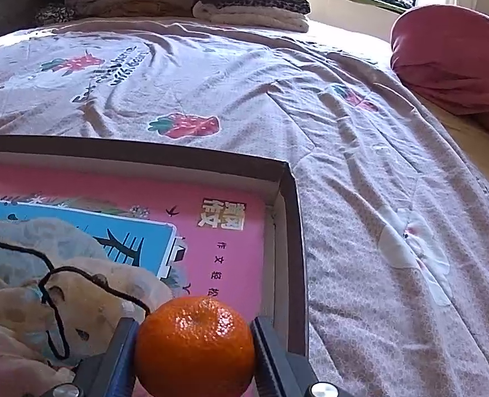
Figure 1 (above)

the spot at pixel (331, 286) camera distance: 20.3 cm
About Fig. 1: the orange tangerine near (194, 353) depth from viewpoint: 8.9 cm
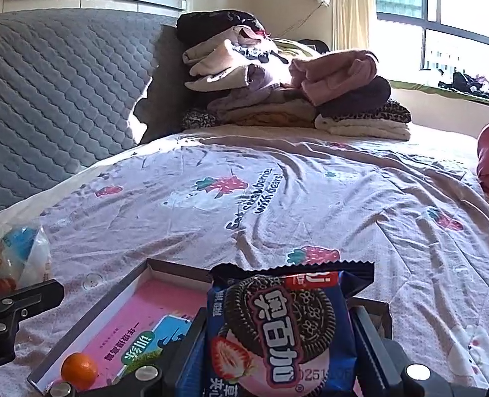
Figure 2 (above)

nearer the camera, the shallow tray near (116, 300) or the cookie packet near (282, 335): the cookie packet
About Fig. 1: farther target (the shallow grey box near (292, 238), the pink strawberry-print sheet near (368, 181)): the pink strawberry-print sheet
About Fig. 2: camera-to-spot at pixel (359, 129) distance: 108.6 cm
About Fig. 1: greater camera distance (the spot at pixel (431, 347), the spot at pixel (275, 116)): the spot at pixel (275, 116)
